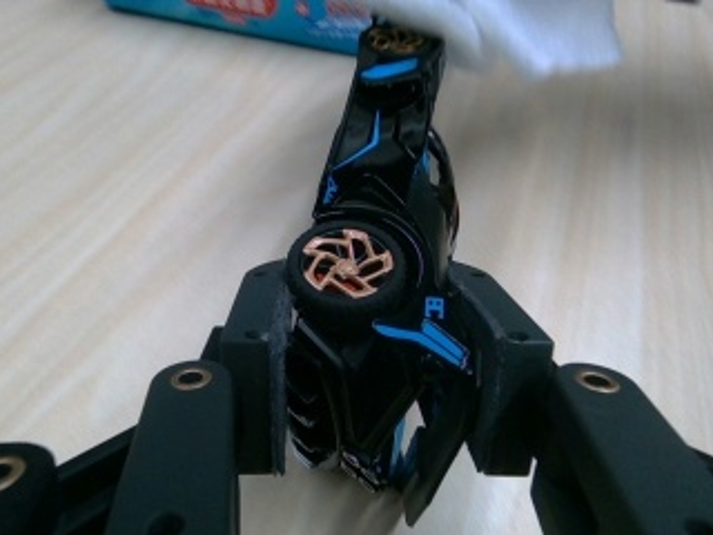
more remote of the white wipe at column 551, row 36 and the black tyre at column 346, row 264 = white wipe
